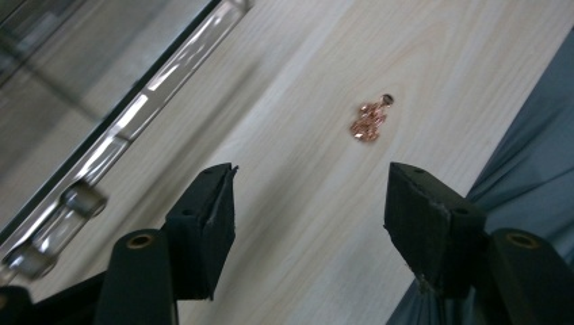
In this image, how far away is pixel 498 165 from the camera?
0.712 feet

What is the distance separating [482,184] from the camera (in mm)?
222

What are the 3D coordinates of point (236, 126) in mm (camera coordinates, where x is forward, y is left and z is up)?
(152, 26, 19)

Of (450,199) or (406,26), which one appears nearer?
(450,199)

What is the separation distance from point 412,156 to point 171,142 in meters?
0.127

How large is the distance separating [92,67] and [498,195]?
0.278 m

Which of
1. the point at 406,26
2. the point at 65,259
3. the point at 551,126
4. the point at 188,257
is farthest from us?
the point at 551,126

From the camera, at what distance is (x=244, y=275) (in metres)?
0.145

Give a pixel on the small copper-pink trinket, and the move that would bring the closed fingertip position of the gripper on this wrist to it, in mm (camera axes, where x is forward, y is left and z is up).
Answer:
[370, 119], offset (45, -35, 31)

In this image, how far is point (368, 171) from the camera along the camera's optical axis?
0.510 ft

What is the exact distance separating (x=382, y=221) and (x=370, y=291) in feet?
0.118

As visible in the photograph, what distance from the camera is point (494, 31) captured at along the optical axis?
0.171m

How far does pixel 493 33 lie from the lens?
17.0 centimetres

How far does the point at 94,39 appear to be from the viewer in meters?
0.151

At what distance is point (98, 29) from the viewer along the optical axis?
15.2cm

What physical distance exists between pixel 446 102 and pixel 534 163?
0.348ft

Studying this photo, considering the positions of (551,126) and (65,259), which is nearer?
(65,259)

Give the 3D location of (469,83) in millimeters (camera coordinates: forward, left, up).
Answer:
(166, -103, 45)
